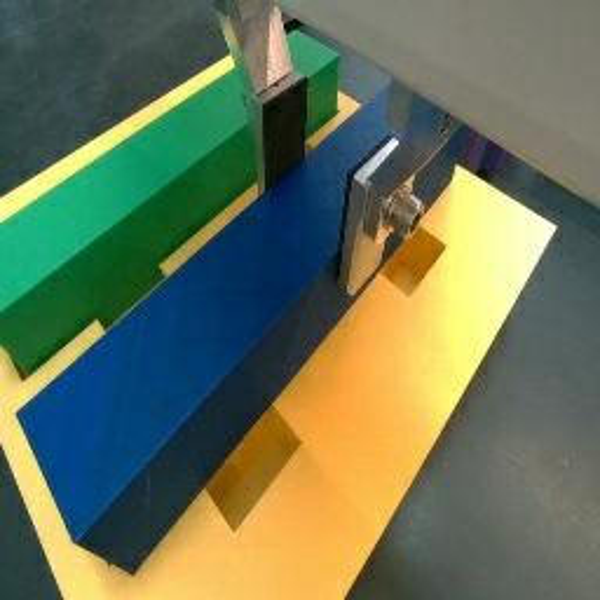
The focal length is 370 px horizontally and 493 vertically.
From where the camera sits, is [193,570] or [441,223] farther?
[441,223]

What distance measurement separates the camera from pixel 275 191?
14.1 cm

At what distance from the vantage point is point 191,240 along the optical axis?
0.18m

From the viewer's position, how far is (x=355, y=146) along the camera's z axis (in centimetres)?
15.5

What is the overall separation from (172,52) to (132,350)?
0.30m

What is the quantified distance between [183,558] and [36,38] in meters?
0.32

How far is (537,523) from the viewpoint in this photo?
6.58 inches

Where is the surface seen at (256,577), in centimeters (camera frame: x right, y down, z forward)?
(-1.1, 6.4, 11.4)

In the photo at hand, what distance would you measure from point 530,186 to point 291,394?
24.2cm

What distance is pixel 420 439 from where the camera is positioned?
0.13m

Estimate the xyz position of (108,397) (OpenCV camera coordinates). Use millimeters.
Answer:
(-50, 19, 99)

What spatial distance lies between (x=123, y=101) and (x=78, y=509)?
0.30 meters

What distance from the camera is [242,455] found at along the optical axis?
15.9cm

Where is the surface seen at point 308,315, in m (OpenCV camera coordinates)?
(0.005, 0.003, 0.128)

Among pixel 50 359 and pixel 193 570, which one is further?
pixel 50 359

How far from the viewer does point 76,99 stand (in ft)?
0.97

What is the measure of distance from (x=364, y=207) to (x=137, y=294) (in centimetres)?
11.9

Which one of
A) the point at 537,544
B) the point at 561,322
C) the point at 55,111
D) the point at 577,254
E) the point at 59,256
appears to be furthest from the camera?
the point at 55,111

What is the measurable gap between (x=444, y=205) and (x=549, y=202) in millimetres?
134

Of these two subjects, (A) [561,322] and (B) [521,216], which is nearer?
(B) [521,216]

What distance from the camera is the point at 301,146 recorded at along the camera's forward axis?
146 mm

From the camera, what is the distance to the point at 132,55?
1.037 feet

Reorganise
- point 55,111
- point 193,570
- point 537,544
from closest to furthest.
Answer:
point 193,570 < point 537,544 < point 55,111
